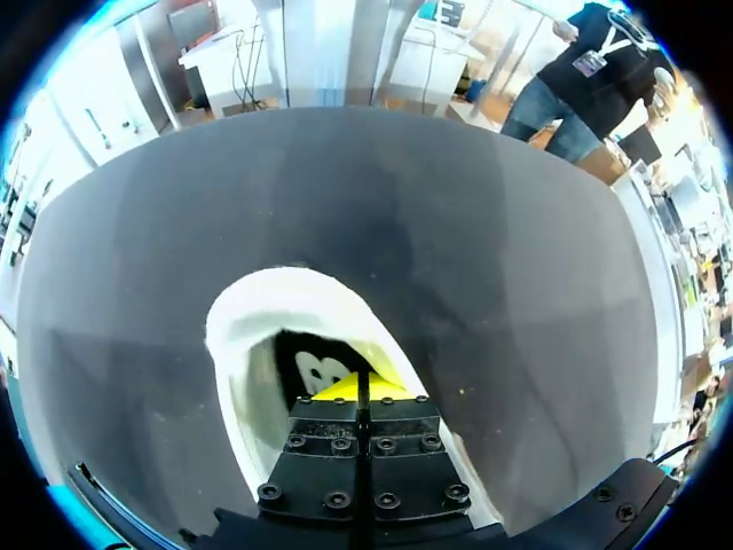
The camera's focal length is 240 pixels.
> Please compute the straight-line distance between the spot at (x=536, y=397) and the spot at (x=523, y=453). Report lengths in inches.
Straight line: 2.3 in.
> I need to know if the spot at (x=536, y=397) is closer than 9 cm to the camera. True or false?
false
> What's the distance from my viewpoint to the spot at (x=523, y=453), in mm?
151 mm, roughly.
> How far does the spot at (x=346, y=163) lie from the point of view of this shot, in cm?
The spot at (x=346, y=163) sits about 22.4 cm away.
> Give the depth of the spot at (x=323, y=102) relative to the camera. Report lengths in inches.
18.8 in from the camera.
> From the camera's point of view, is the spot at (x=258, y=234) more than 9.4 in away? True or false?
false
